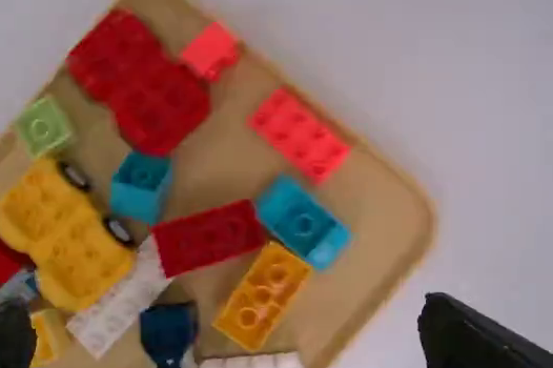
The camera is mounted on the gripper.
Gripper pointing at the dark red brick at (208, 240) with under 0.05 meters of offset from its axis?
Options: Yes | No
No
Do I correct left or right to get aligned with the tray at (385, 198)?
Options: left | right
right
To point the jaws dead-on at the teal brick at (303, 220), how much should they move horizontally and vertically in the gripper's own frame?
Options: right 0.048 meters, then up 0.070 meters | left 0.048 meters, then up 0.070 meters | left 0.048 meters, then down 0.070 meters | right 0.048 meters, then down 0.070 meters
right 0.048 meters, then down 0.070 meters
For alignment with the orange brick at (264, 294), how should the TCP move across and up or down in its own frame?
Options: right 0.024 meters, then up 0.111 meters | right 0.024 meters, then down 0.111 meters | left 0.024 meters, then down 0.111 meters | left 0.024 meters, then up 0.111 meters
right 0.024 meters, then down 0.111 meters
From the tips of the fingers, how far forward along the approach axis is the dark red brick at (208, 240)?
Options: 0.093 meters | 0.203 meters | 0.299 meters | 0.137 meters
0.137 meters
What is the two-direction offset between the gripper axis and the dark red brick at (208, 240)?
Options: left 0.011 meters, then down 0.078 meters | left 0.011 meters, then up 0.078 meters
left 0.011 meters, then down 0.078 meters
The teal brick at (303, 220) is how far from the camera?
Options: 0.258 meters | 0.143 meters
0.258 meters
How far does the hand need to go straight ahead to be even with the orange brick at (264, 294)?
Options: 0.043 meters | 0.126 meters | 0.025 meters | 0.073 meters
0.126 meters
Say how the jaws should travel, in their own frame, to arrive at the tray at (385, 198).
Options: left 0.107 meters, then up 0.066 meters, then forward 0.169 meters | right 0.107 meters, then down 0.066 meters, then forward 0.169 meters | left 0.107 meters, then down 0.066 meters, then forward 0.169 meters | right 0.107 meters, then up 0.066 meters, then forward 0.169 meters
right 0.107 meters, then down 0.066 meters, then forward 0.169 meters
